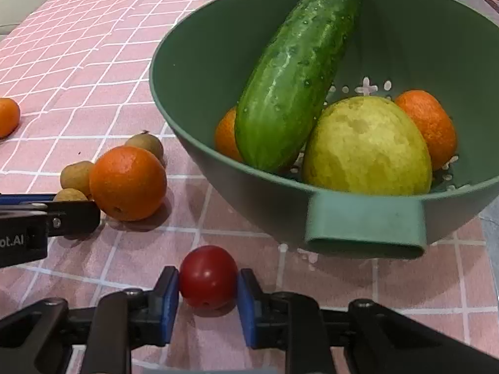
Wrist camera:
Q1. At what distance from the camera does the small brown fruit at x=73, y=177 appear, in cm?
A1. About 22.2 cm.

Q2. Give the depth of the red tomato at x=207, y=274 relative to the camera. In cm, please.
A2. About 13.8 cm.

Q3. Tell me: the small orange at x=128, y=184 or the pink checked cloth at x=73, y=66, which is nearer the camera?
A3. The small orange.

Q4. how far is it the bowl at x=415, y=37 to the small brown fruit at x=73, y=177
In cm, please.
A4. About 24.5 cm.

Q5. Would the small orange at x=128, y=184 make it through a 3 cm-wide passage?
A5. Nope.

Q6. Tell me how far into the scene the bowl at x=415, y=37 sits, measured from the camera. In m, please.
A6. About 0.205 m.

